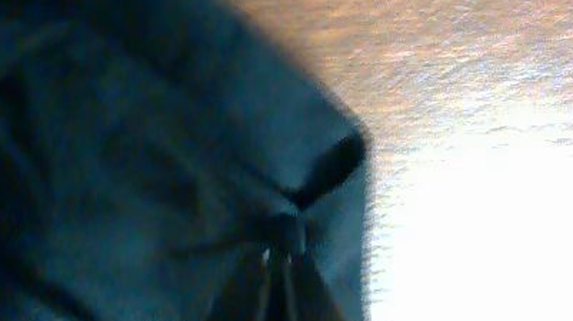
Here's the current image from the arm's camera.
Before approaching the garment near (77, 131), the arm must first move fifty-one millimetres to the left and sixteen millimetres up.
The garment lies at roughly one hundred eighteen millimetres from the camera.
